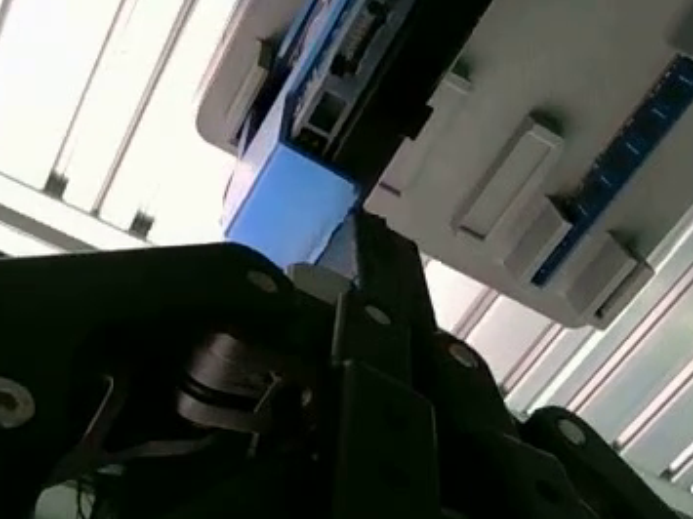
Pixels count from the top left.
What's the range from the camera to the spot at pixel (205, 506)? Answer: Looks like 7.6 cm.
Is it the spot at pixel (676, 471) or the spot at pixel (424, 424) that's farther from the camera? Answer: I think the spot at pixel (676, 471).
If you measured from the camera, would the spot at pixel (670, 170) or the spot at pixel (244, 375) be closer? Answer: the spot at pixel (244, 375)
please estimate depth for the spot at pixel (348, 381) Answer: Estimated at 9.6 cm.
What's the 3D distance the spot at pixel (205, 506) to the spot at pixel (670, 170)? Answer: Approximately 30.9 cm.
